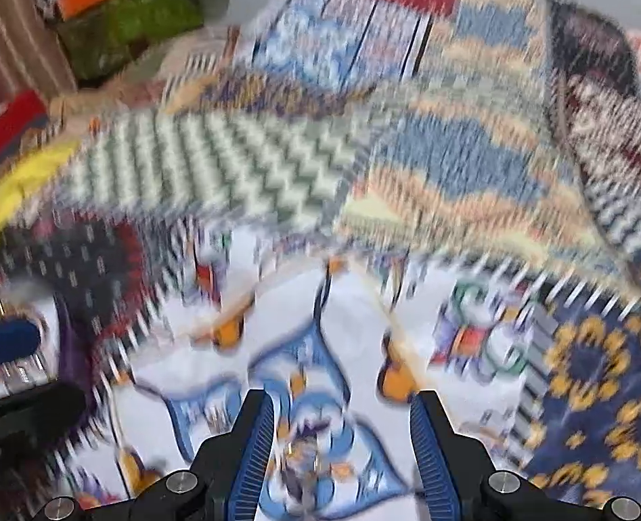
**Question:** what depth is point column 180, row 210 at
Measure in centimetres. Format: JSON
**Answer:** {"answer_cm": 24.7}

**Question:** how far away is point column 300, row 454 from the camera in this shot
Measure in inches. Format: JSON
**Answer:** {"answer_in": 6.6}

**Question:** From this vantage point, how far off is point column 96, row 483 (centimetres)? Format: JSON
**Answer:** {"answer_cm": 15.8}

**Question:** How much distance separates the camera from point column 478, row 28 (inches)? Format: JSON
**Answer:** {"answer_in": 19.7}

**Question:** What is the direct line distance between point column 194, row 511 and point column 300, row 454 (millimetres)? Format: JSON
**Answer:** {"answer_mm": 105}

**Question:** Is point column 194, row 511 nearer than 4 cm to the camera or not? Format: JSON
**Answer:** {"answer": false}

